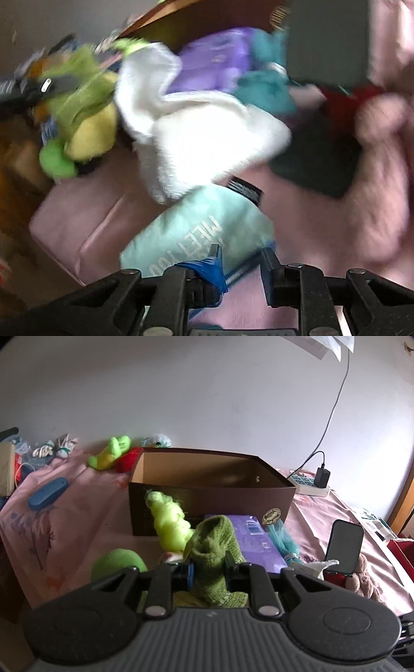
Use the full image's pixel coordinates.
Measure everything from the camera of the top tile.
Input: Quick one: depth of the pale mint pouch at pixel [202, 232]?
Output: The pale mint pouch at pixel [202, 232] sits about 16.5 centimeters away.
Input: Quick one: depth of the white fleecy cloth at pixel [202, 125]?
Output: The white fleecy cloth at pixel [202, 125] sits about 20.1 centimeters away.
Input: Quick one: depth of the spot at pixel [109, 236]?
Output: The spot at pixel [109, 236] sits about 25.0 centimeters away.
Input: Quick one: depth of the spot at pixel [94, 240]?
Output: The spot at pixel [94, 240] sits about 25.6 centimeters away.
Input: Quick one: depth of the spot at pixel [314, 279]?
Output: The spot at pixel [314, 279] sits about 7.9 centimeters away.
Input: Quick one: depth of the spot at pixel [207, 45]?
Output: The spot at pixel [207, 45] sits about 31.2 centimeters away.
